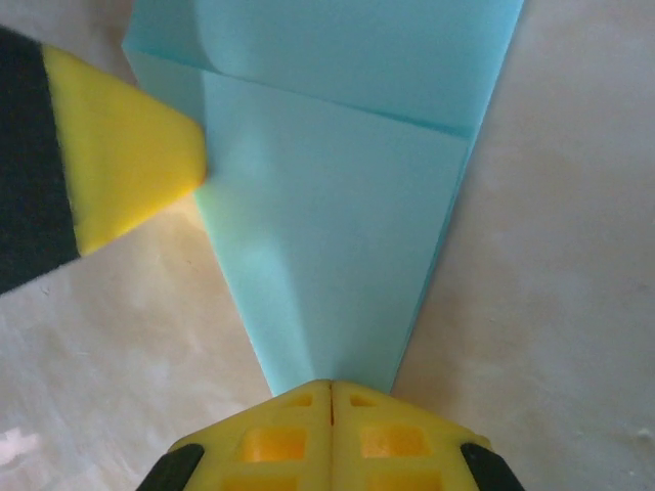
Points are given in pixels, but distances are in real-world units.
the spot at <53, 107> distance from the spot at <298, 167> - 4.6cm
the spot at <298, 167> depth (from camera) - 8.9cm
closer: the spot at <102, 341> or the spot at <108, 96> - the spot at <108, 96>
